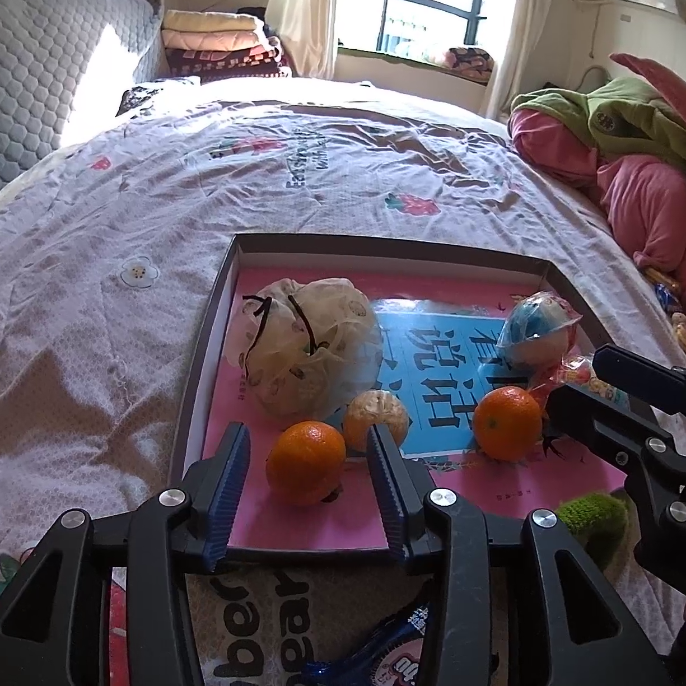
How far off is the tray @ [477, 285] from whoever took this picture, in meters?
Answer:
0.283 m
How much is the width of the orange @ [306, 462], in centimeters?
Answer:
3.0 cm
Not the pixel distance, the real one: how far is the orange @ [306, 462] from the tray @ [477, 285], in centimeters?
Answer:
23.7 cm
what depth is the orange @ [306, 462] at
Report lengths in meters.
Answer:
0.128 m
